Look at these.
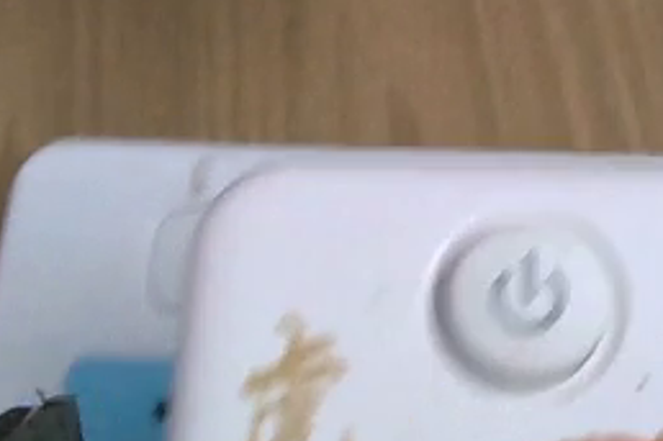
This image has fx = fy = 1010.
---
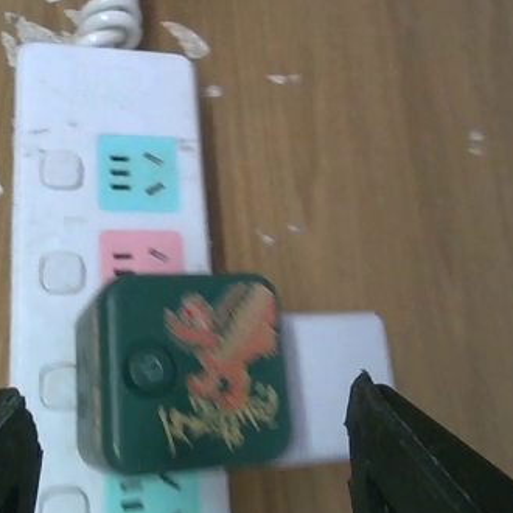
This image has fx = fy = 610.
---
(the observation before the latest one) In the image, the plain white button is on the right.
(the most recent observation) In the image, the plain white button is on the left.
